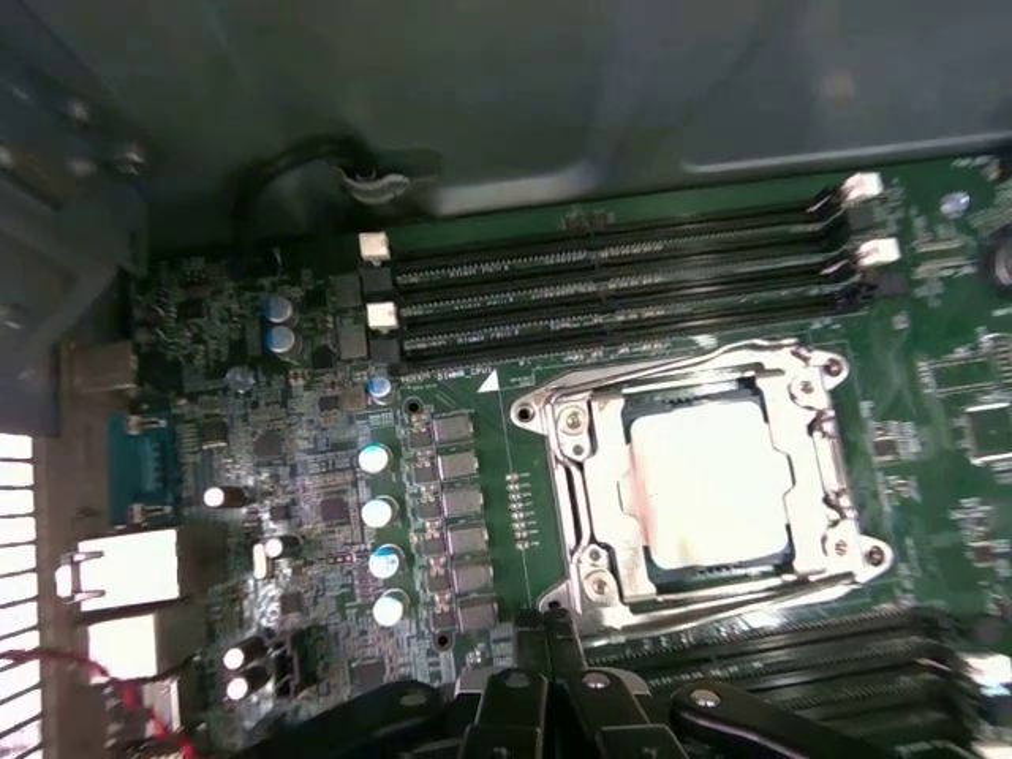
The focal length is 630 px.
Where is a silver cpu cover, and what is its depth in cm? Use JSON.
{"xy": [707, 509], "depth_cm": 17.4}
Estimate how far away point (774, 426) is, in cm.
17.9
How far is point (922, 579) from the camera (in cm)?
17.9
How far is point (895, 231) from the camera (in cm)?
19.7
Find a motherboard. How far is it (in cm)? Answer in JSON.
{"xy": [704, 418], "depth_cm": 17.7}
